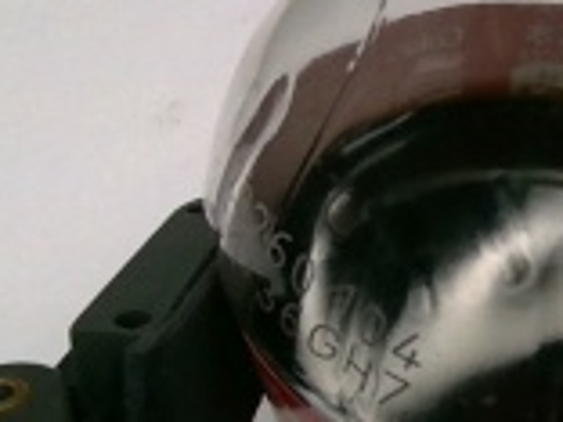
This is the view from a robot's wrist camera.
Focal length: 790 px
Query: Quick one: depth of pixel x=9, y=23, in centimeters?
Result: roughly 29.0 cm
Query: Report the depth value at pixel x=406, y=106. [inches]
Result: roughly 2.8 in
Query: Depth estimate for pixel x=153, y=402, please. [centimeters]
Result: roughly 7.8 cm
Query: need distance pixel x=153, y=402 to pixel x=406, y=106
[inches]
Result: roughly 1.4 in
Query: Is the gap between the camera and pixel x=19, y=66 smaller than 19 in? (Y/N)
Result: Y
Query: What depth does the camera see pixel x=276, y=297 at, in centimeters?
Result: roughly 7.6 cm
